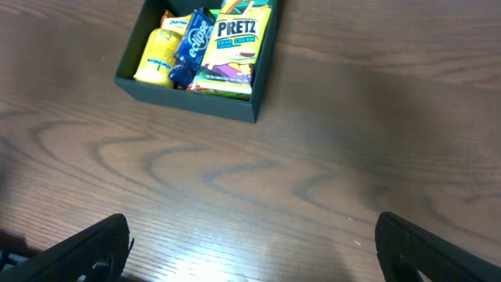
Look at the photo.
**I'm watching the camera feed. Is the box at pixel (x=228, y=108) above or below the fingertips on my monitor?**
Above.

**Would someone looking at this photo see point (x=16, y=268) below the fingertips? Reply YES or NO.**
YES.

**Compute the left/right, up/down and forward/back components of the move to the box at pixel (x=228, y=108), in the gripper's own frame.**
Left: 1.1 in, down: 1.4 in and forward: 10.5 in.

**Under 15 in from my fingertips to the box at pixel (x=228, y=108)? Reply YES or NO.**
YES.

